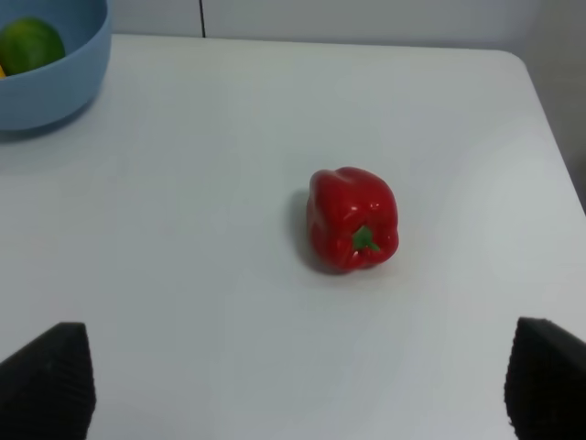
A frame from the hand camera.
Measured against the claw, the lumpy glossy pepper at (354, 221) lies right.
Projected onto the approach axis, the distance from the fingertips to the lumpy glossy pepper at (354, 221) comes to 294 mm.
